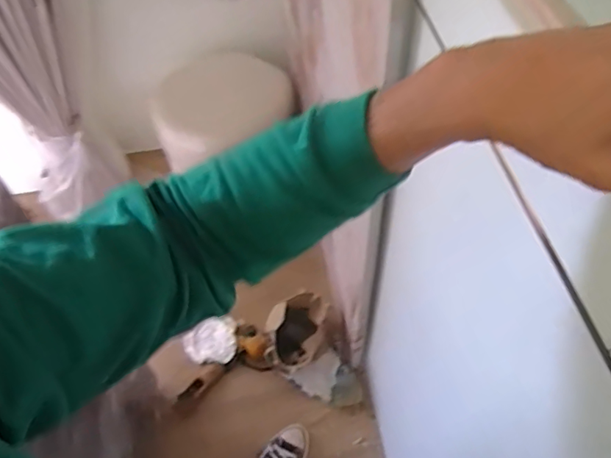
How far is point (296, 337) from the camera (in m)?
1.469
